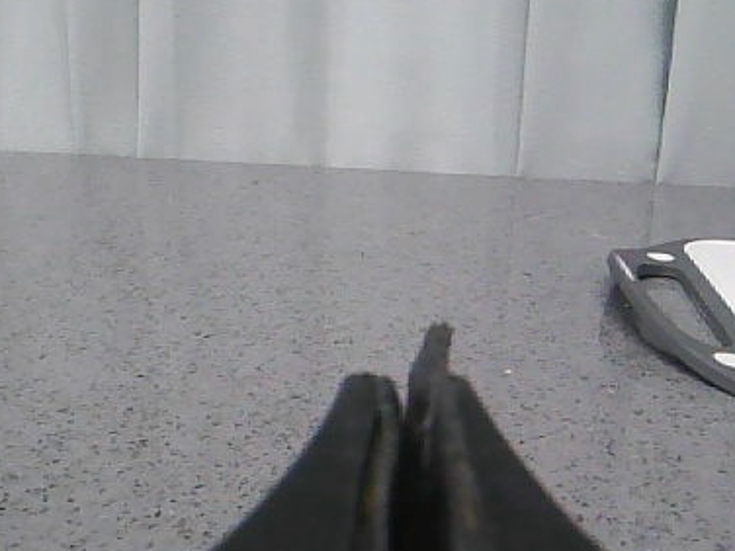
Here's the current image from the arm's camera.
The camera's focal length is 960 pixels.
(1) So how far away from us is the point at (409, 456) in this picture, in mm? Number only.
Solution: 119
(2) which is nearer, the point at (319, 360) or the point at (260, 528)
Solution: point at (260, 528)
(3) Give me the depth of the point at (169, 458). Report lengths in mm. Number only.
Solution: 351
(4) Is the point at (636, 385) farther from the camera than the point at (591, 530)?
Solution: yes
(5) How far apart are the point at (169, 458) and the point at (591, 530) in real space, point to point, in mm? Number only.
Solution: 149
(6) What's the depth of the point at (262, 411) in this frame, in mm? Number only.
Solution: 385
